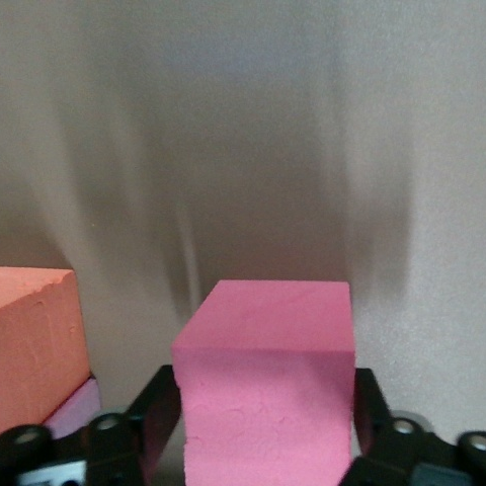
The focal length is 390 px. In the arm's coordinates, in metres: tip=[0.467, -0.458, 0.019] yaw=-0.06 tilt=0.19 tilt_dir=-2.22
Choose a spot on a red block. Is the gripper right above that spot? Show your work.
Red block: at (267, 389)
Where the gripper would land: (267, 395)
Offset right in the picture ≈ 0.006 m
Offset up in the picture ≈ 0.026 m
Picture right, in the arm's axes = (cos(yaw), sin(yaw)) = (cos(-0.06), sin(-0.06)) = (0.998, -0.060)
Picture up, in the arm's axes = (-sin(yaw), cos(yaw)) = (0.060, 0.998)
Move = offset right × picture right + offset up × picture up = 0.006 × (0.998, -0.060) + 0.026 × (0.060, 0.998) = (0.008, 0.026) m
Goal = tip + move = (0.467, -0.458) + (0.008, 0.026) = (0.475, -0.432) m
Length of the move = √(0.008² + 0.026²) = 0.027 m
Lined up (within 0.02 m)? 0.027 ≥ 0.02, so no
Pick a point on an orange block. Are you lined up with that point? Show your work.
Orange block: at (16, 348)
Where the gripper would land: (267, 395)
Offset right in the picture ≈ -0.098 m
Offset up in the picture ≈ 0.025 m
Picture right, in the arm's axes = (cos(yaw), sin(yaw)) = (cos(-0.06), sin(-0.06)) = (0.998, -0.060)
Picture up, in the arm's axes = (-sin(yaw), cos(yaw)) = (0.060, 0.998)
Move = offset right × picture right + offset up × picture up = -0.098 × (0.998, -0.060) + 0.025 × (0.060, 0.998) = (-0.096, 0.031) m
Goal = tip + move = (0.467, -0.458) + (-0.096, 0.031) = (0.371, -0.427) m
Length of the move = √((-0.096)² + 0.031²) = 0.101 m
Lined up (within 0.02 m)? 0.101 ≥ 0.02, so no
